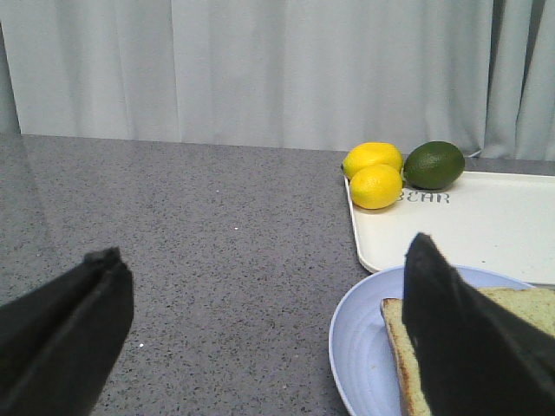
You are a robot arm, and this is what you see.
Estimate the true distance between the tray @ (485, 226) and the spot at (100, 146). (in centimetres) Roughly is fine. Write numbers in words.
sixty-one centimetres
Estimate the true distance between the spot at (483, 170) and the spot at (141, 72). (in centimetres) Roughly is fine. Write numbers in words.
fifty-eight centimetres
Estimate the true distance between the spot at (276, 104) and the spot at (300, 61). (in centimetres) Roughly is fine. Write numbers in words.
eight centimetres
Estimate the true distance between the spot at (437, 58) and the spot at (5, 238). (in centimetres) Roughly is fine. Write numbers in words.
sixty-four centimetres
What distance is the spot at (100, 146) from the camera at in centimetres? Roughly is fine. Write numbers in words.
seventy-four centimetres
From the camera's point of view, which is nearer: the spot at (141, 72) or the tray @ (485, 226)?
the tray @ (485, 226)
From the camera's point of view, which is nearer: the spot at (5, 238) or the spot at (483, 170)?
the spot at (5, 238)
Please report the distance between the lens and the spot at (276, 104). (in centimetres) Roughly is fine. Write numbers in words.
seventy-three centimetres
